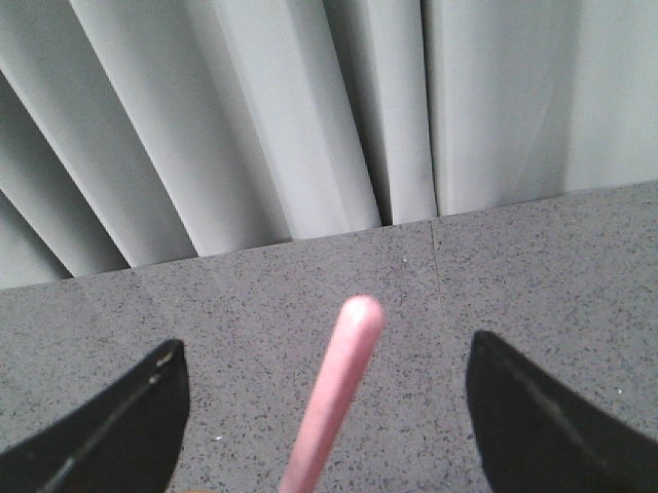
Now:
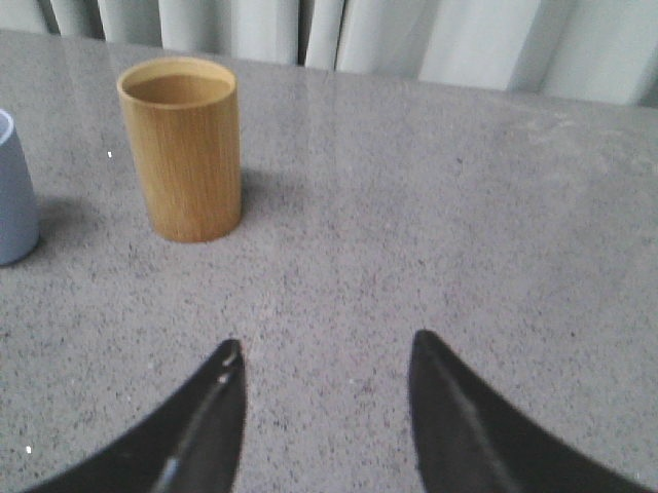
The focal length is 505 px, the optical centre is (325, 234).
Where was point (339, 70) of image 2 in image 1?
[446, 215]
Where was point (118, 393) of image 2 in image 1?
out of view
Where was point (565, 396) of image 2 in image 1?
out of view
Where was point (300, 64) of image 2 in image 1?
[386, 224]
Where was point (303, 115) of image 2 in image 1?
[424, 334]
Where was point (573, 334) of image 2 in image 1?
out of view
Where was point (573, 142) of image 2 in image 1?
out of view
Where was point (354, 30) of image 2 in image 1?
[454, 161]
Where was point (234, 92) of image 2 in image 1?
out of view
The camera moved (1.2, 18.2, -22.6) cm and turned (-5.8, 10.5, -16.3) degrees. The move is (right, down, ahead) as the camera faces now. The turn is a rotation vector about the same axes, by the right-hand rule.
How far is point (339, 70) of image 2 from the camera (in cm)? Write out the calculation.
Match in image 1: (446, 215)
Lens distortion: small
Without the rotation = (446, 215) rotated by (5.8, -10.5, 16.3) degrees = (360, 186)
Disparity in y = 186 - 70 = 116 px
Pixels from centre = 186 - 234 = -48 px
Depth = (focal length × move down - pixels from centre × move ahead) / disparity = (505 × 18.2 - (-48) × (-22.6)) / 116 = (9191 - 1084.8) / 116 = 8106.2 / 116 = 69.9 cm
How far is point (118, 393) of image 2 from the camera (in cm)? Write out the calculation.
Match in image 1: out of view, so can't triangulate
Depth by eye ≈ 31.9 cm
